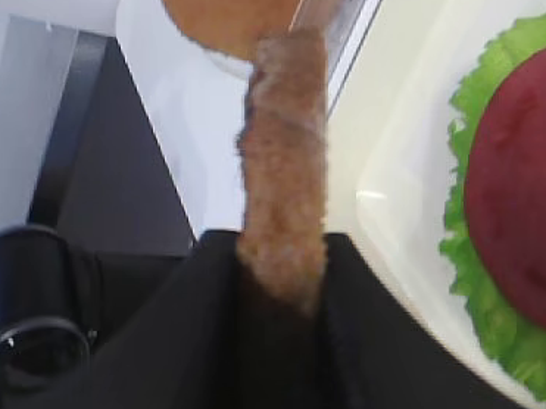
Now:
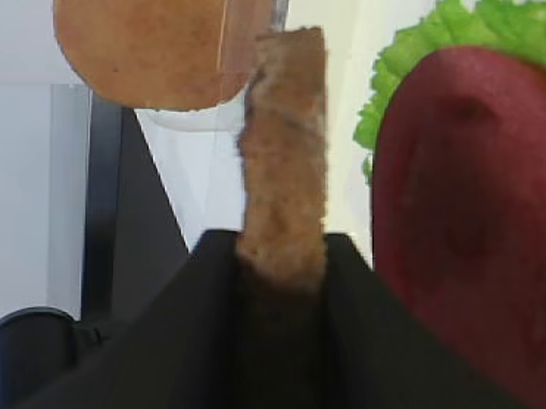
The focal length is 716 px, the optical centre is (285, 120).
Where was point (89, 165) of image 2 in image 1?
[60, 105]
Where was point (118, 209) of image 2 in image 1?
[80, 153]
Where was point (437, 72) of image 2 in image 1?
out of view
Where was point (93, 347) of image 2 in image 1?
[90, 266]
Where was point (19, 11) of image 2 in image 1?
out of view
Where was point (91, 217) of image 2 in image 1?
[52, 156]
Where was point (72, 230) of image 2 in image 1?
[24, 167]
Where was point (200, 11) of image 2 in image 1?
out of view
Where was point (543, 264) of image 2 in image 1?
out of view
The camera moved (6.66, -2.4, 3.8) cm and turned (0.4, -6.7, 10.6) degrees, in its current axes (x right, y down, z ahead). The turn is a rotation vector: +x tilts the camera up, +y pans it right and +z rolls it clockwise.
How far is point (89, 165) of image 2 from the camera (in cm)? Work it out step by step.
Match in image 1: (60, 105)
Lens distortion: small
Corrected for the turn = (60, 105) rotated by (-0.4, 6.7, -10.6) degrees = (150, 143)
Parallax in x = 150 - 89 = 61 px
Pixels from centre = 150 - 285 = -135 px
Depth = (focal length · move right - pixels from centre · move ahead) / parallax = (716 · 6.66 - (-135) · 3.8) / 61 = (4768.56 - (-513)) / 61 = 5281.56 / 61 = 86.6 cm
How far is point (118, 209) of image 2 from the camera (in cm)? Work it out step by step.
Match in image 1: (80, 153)
Lens distortion: small
Corrected for the turn = (80, 153) rotated by (-0.4, 6.7, -10.6) degrees = (177, 186)
Parallax in x = 177 - 118 = 59 px
Pixels from centre = 177 - 285 = -108 px
Depth = (focal length · move right - pixels from centre · move ahead) / parallax = (716 · 6.66 - (-108) · 3.8) / 59 = (4768.56 - (-410.4)) / 59 = 5178.96 / 59 = 87.8 cm
